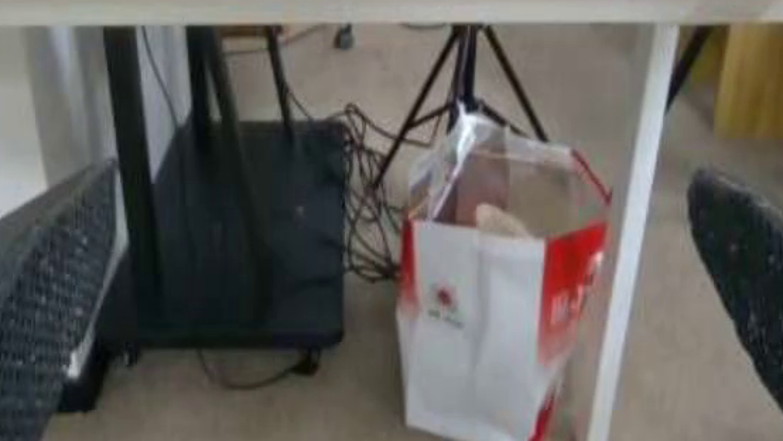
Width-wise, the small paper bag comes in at 0.277 m.
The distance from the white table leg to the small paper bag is 0.189 m.
